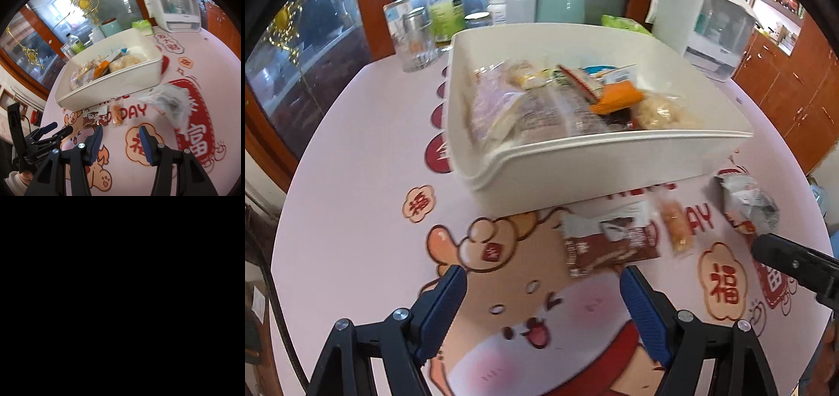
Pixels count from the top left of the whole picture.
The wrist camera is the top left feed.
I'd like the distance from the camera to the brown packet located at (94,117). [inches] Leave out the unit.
9
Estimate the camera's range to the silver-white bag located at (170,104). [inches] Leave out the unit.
5
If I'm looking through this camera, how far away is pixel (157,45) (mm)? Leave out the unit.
296
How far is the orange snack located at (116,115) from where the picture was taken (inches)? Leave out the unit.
8
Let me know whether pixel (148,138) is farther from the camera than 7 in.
no
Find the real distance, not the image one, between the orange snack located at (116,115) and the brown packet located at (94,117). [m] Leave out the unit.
0.06
